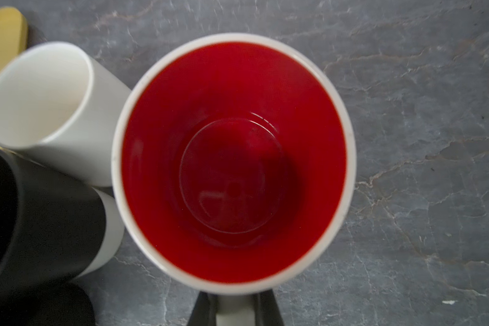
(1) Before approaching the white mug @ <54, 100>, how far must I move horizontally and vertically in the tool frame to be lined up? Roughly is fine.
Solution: 0.15 meters left / 0.05 meters up
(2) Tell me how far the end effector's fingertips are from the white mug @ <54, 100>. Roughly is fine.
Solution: 0.21 meters
